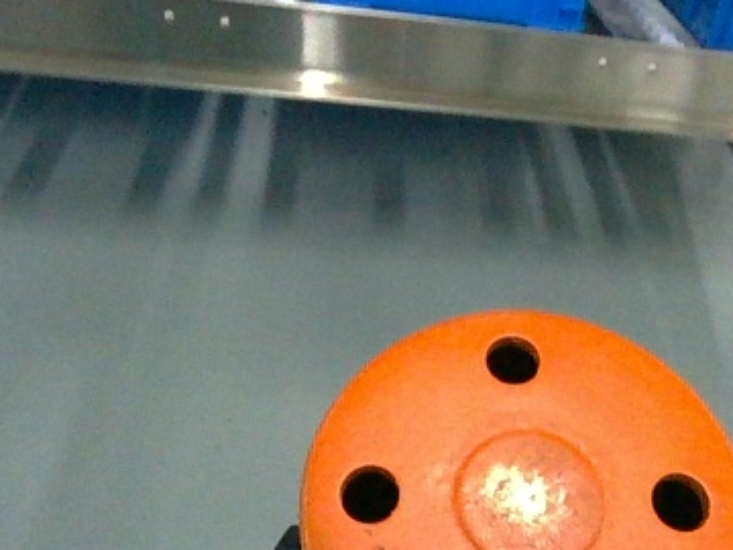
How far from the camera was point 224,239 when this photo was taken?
1169mm

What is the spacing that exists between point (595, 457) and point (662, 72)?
948 mm

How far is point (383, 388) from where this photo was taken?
0.265ft

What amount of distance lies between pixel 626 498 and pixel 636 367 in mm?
14

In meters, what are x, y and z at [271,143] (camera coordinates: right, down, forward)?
(-0.153, -0.212, 1.370)

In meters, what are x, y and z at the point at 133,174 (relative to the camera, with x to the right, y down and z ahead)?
(-0.350, -0.149, 1.269)

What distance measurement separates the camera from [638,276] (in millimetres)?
1188

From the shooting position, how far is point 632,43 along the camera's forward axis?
916 millimetres

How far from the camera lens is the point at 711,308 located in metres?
1.15

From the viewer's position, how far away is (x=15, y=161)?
4.150 ft

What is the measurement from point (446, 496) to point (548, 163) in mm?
1376

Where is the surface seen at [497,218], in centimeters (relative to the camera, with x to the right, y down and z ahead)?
(20.3, -8.5, 126.5)

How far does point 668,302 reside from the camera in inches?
45.21

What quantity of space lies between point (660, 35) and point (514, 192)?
369 mm

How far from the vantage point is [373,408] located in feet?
0.26

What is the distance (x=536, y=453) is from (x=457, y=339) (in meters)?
0.01

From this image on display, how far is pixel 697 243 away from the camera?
1264mm

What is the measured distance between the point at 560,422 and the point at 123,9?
88.9 cm
